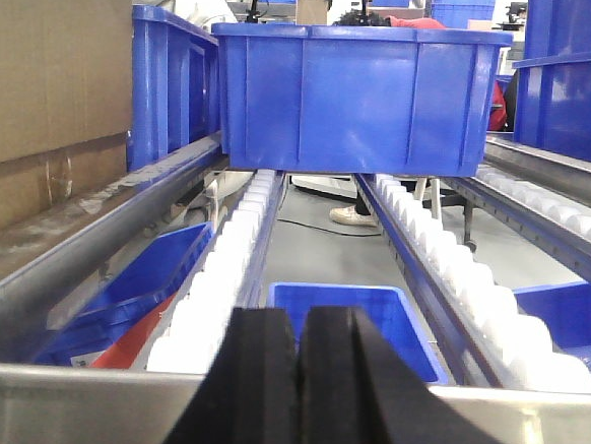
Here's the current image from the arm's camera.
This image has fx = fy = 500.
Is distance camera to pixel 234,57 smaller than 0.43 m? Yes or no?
no
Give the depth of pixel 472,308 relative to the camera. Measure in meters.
0.275 m
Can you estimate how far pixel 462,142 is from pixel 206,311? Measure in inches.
18.6 in
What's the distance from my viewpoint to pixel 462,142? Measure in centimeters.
61.9 cm
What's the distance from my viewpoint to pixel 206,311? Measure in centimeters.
24.2 cm
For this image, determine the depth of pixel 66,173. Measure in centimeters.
38.0 cm
